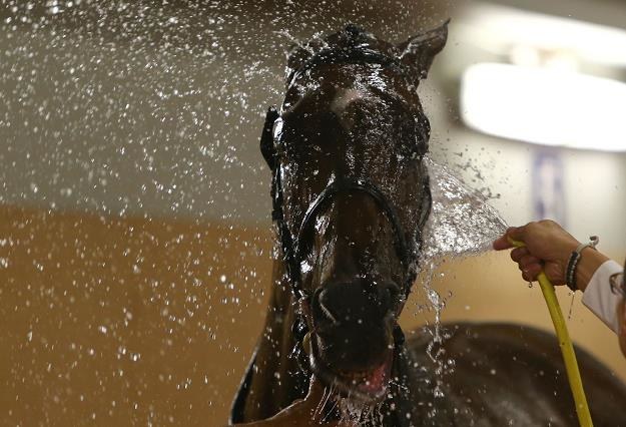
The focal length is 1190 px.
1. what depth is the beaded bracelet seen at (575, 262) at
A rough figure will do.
1.7m
